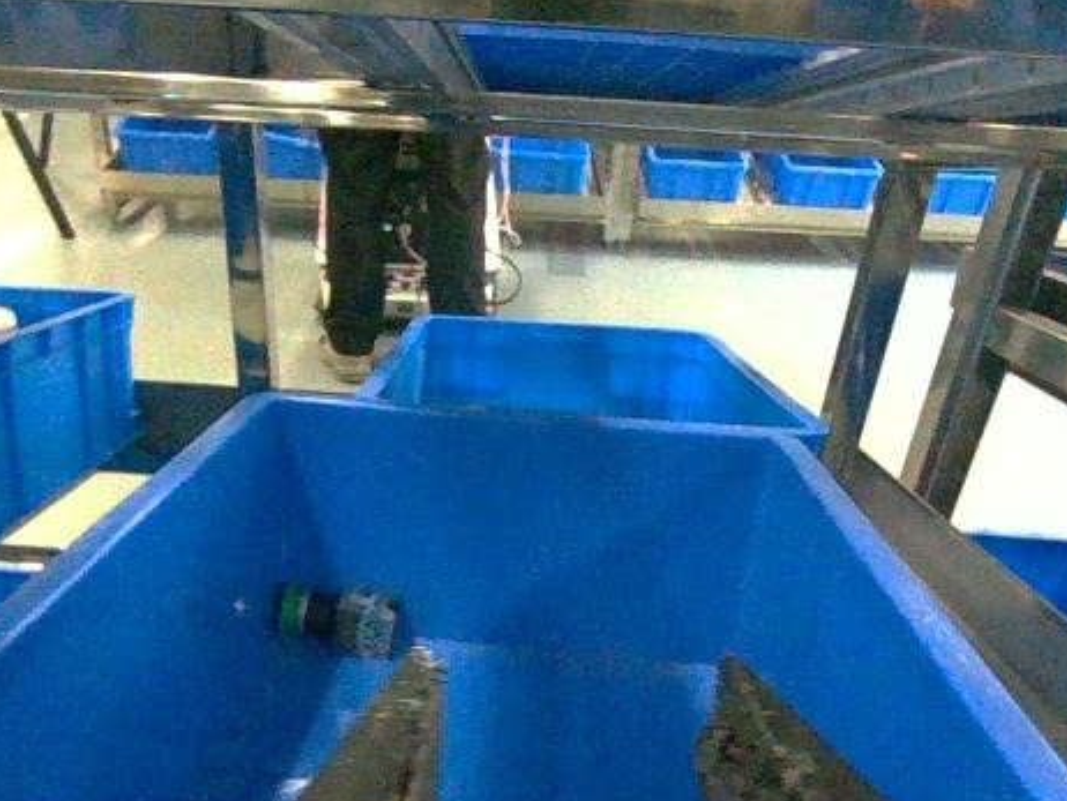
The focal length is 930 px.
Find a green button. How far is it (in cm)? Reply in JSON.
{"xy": [336, 622], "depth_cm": 62.5}
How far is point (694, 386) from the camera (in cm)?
101.9
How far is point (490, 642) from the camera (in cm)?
64.8
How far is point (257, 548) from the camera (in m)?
0.578
